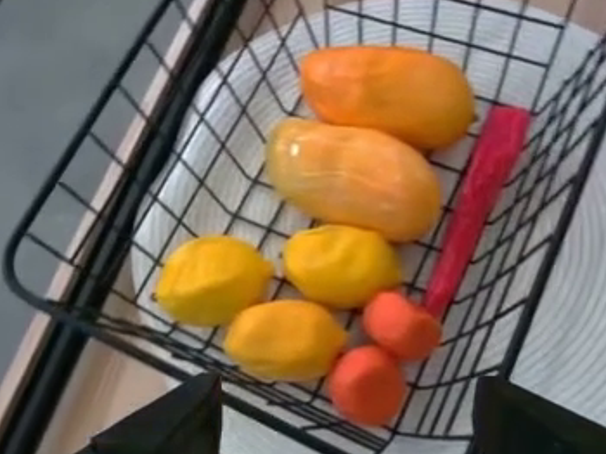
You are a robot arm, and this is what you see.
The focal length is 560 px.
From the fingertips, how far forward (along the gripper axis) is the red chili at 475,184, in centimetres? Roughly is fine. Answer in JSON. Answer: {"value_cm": 26}
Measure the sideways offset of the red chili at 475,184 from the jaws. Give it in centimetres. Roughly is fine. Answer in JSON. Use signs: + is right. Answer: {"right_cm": 9}
